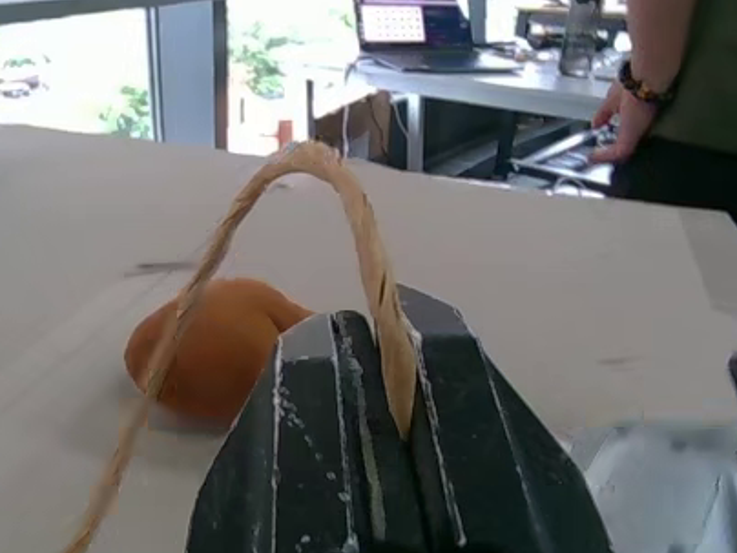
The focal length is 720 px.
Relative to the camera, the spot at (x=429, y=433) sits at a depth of 6.5 cm.
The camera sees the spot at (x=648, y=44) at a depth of 90.0 cm.
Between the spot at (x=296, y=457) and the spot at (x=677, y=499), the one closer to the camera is the spot at (x=296, y=457).
